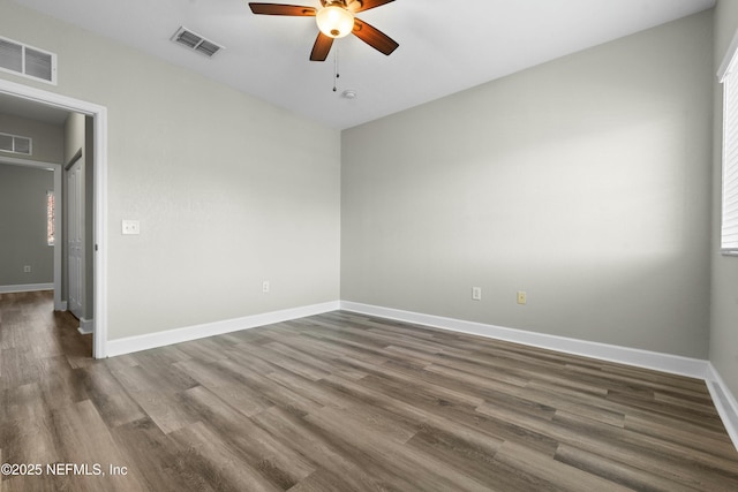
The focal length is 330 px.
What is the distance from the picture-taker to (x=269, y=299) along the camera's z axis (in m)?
3.93

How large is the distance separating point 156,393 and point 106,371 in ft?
2.28

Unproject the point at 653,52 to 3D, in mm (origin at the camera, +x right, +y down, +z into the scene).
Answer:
(2194, -1495, 2516)

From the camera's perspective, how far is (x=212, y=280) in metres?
3.42

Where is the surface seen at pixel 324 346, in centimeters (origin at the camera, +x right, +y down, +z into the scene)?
(-41, 93, 302)

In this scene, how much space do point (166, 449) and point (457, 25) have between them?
10.7ft

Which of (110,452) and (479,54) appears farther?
(479,54)

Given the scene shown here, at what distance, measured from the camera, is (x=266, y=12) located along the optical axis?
6.58 feet

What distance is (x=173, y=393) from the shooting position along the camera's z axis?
2057 mm

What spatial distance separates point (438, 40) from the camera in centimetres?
269

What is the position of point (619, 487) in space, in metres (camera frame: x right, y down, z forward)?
(0.97, 0.94, 1.26)

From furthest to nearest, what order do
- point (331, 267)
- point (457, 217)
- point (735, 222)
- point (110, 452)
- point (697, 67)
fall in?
point (331, 267) → point (457, 217) → point (697, 67) → point (735, 222) → point (110, 452)

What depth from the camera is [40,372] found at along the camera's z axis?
7.72ft

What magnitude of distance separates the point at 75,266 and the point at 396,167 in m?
4.30

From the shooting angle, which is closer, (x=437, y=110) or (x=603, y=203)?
(x=603, y=203)

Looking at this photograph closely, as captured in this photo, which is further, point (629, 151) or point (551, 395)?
point (629, 151)

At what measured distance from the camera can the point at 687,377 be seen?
2.34 m

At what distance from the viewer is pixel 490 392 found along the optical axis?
2.09m

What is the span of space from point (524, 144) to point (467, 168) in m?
0.59

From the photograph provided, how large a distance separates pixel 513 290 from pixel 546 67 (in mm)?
2112

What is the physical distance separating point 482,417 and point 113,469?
5.69 feet

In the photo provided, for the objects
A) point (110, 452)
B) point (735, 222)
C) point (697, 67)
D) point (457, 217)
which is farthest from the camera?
point (457, 217)

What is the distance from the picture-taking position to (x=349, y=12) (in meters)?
2.03
